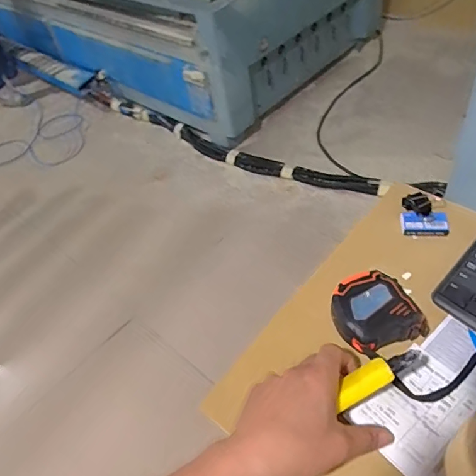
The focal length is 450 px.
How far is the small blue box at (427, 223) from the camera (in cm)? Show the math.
Edges: (400, 223), (448, 224)
Real size ≈ 6.0 cm
Apparent size = √((448 - 400)² + (224 - 223)²) = 48 px
Distance = focal length × real size / apparent size = 450 × 6.0 / 48 = 56.2 cm
